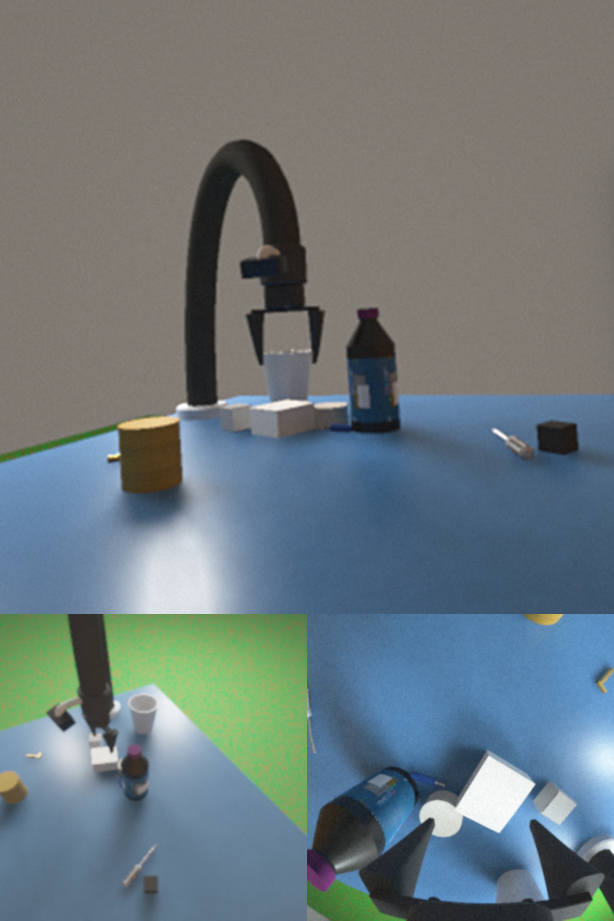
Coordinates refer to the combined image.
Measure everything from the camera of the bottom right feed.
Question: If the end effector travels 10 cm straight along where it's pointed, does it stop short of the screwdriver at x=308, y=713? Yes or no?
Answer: No

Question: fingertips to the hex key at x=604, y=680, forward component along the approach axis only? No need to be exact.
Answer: The hex key at x=604, y=680 is 9 cm ahead.

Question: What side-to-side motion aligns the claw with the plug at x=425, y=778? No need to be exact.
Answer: Just about 7 cm left.

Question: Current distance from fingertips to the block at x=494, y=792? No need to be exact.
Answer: The fingertips are 6 cm from the block at x=494, y=792.

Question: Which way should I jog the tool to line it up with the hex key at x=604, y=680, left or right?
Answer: From what I can see, right.

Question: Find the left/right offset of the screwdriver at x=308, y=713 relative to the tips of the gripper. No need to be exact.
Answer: 27 cm left.

